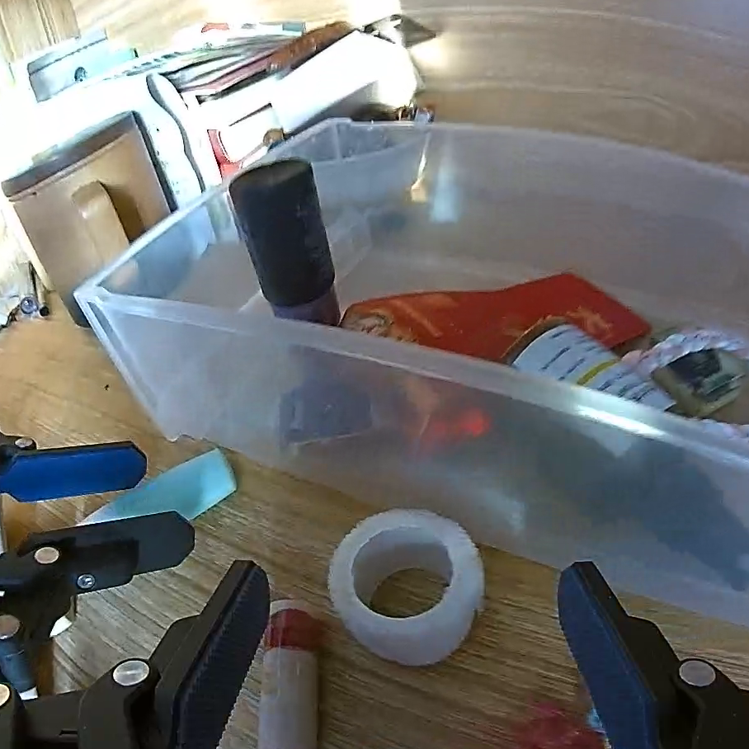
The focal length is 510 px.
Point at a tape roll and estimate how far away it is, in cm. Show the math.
Pixel: (389, 542)
Opposite edges: (333, 556), (475, 612)
Apparent size = √((475 - 333)² + (612 - 556)²) = 153 px
True size ≈ 3.9 cm
Depth = focal length × true size / apparent size = 510 × 3.9 / 153 = 13.0 cm
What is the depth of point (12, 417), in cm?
23.0
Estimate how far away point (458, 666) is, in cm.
13.1
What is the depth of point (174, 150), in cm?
25.0
